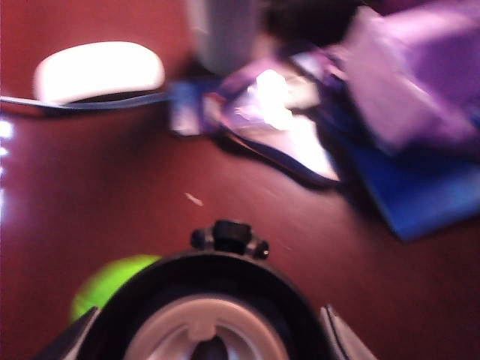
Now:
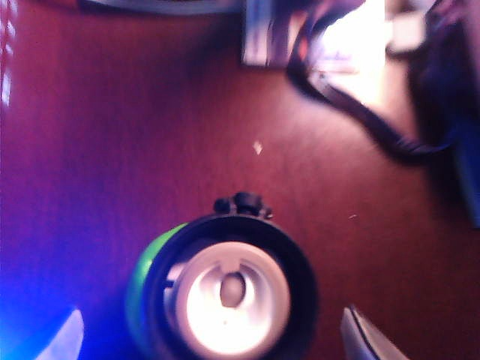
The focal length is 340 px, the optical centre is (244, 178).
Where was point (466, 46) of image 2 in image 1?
[353, 94]
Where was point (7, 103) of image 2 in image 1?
out of view
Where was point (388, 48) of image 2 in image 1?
[294, 107]
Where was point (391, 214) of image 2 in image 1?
[319, 239]
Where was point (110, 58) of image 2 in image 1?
[68, 148]
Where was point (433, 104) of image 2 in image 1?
[339, 144]
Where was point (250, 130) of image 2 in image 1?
[187, 188]
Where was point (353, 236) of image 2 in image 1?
[288, 265]
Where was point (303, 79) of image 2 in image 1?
[226, 139]
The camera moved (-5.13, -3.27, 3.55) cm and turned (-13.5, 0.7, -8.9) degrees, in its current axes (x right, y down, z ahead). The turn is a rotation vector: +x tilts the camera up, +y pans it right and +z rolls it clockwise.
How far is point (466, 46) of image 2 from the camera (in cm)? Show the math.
Match in image 1: (353, 94)
Lens distortion: small
Corrected for the turn = (353, 94) rotated by (13.5, -0.7, 8.9) degrees = (377, 23)
Shift in x = 377 - 466 = -89 px
Pixels from centre = 377 - 244 = 133 px
Depth = (focal length * move right - pixels from centre * move ahead) / shift = (340 * (-5.13) - 133 * 3.55) / (-89) = (-1744.2 - 472.15) / (-89) = -2216.35 / (-89) = 24.9 cm
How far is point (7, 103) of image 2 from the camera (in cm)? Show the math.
Match in image 1: out of view, so can't triangulate
Estimated depth: about 23.7 cm
